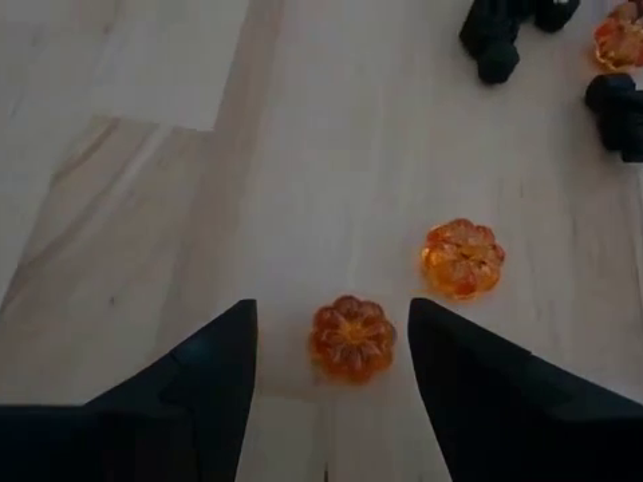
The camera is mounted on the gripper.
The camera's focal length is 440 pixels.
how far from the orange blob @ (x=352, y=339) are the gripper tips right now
13mm.
